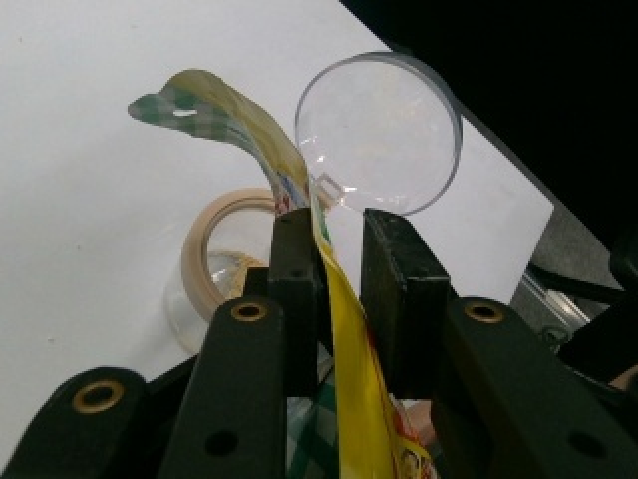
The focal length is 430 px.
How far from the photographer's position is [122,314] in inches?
10.28

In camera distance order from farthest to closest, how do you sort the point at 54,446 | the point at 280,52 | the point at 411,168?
1. the point at 280,52
2. the point at 411,168
3. the point at 54,446

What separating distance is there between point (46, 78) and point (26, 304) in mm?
166

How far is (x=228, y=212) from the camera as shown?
219 mm

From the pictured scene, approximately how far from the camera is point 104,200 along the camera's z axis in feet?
0.927

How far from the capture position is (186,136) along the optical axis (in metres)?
0.327

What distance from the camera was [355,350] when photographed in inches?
3.46

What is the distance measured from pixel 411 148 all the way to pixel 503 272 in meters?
0.257

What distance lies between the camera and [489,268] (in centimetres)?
40.9

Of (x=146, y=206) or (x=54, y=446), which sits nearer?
(x=54, y=446)

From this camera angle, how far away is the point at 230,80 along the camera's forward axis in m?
0.365

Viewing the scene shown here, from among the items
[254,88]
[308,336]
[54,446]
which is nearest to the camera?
[54,446]

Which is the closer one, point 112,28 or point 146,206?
point 146,206

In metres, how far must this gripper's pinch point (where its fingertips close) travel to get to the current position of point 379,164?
0.115

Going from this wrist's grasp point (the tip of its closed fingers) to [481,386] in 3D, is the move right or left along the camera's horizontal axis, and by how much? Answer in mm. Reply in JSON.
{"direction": "right", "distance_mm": 19}

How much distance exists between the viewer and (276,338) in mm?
68

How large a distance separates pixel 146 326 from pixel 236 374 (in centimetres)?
22.9

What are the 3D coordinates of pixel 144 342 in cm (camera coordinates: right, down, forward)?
(-10.8, 6.4, 26.1)

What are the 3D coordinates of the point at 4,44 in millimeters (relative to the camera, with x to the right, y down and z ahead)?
(-225, -140, 293)

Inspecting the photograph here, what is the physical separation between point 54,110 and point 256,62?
0.570 ft

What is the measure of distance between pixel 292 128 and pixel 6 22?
0.227 meters

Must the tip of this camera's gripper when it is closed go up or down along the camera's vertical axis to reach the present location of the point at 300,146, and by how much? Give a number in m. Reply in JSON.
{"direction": "up", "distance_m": 0.053}

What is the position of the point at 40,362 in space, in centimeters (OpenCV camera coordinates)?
(-15.7, 6.9, 23.3)

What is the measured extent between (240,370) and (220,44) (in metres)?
0.377

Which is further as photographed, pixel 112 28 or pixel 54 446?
pixel 112 28

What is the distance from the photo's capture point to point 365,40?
46.0cm

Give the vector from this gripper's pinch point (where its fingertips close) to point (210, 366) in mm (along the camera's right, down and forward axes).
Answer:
(-19, 12, -52)
